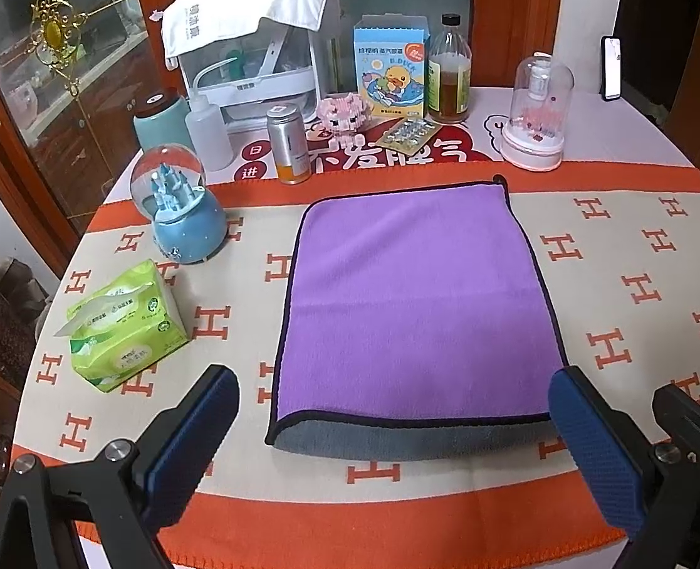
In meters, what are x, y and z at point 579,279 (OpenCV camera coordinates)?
(0.272, -0.003, 0.401)

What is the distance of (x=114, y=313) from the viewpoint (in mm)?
362

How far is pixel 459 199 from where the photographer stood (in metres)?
0.489

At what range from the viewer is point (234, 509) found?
296 mm

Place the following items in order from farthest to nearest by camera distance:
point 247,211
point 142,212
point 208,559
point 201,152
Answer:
1. point 201,152
2. point 247,211
3. point 142,212
4. point 208,559

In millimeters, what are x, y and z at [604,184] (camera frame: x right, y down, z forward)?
(398, -154, 497)

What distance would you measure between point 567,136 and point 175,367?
0.717 m

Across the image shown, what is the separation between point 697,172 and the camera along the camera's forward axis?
50.1cm

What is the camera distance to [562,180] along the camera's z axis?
1.675 ft

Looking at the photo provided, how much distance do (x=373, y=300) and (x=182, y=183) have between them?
0.271 metres

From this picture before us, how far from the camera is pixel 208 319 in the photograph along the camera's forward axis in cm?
42.6

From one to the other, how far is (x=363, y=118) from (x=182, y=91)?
1.346 ft

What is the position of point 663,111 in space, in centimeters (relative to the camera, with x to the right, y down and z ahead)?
(227.5, -125.1, 190.8)

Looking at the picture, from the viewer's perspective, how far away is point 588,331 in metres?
0.359

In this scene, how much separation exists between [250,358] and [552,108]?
52.1 centimetres

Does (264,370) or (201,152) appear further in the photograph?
(201,152)

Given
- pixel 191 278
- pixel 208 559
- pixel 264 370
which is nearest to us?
pixel 208 559

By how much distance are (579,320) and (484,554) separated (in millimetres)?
264

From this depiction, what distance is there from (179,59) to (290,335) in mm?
529

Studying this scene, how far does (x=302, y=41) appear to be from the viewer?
545 mm

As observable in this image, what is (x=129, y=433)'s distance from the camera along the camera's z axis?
13.59 inches

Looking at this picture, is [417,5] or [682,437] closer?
[682,437]

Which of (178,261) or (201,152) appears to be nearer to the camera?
(178,261)
